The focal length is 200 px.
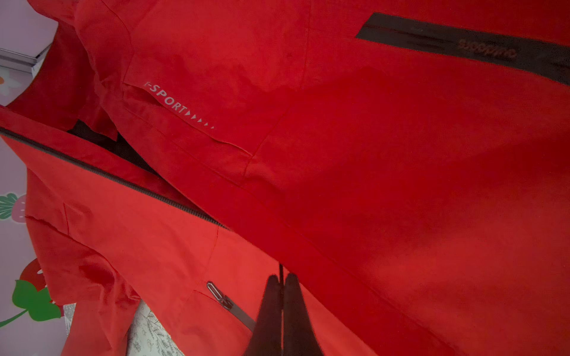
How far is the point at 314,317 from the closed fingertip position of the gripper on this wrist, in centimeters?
10.1

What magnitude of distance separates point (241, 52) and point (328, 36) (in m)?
0.069

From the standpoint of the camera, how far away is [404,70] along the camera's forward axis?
0.394 feet

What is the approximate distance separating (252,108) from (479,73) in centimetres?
13.8

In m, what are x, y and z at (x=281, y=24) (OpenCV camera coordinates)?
(0.000, -0.102, 0.146)

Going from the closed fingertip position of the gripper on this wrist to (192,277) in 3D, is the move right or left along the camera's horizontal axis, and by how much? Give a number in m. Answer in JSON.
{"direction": "left", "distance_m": 0.094}

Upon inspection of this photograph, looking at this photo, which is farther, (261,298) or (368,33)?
(261,298)

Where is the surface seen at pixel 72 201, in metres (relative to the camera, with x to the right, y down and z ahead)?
(-0.259, 0.030, 0.247)

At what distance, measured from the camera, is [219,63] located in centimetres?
16.8

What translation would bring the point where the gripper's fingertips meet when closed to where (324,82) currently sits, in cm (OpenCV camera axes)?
(2.9, -11.1, 4.4)

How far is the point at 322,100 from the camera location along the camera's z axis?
0.137 metres

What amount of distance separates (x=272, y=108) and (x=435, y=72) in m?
0.102

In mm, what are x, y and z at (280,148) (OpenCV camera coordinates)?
(-1, -18, 141)

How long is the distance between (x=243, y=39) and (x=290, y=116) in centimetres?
7.1

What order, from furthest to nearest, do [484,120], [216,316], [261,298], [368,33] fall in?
1. [216,316]
2. [261,298]
3. [368,33]
4. [484,120]

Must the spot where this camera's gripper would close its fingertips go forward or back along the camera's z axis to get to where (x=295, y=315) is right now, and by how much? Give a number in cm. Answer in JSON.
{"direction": "back", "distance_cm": 2.6}

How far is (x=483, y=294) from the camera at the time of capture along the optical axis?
0.101 meters

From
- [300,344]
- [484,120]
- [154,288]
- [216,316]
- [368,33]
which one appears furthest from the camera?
[154,288]

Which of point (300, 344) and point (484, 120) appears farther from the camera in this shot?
point (484, 120)

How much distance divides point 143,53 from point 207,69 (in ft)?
0.254

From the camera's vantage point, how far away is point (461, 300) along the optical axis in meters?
0.105

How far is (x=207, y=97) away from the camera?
170 millimetres

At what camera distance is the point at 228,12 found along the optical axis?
0.524ft

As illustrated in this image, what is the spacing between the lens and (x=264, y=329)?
0.064m

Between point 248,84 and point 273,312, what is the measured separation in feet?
0.483

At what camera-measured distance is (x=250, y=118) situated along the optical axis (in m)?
0.156

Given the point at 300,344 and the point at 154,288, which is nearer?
the point at 300,344
